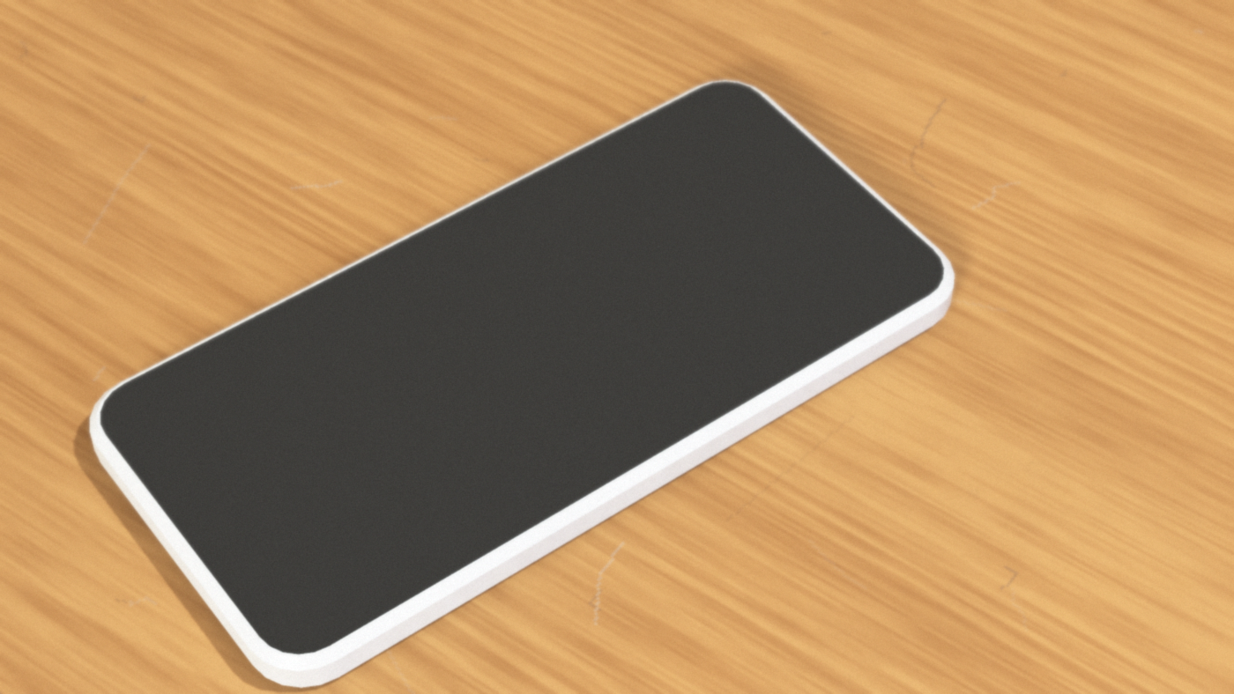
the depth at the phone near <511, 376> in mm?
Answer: Approx. 421 millimetres
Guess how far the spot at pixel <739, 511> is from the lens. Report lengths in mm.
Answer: Approx. 412 millimetres
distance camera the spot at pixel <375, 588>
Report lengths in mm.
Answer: Approx. 391 millimetres
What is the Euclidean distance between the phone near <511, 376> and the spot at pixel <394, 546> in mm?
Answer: Approx. 41 millimetres
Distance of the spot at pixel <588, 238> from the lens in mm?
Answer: Approx. 442 millimetres
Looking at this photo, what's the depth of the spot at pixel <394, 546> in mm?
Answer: Approx. 397 millimetres
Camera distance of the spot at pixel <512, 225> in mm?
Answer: Approx. 444 millimetres
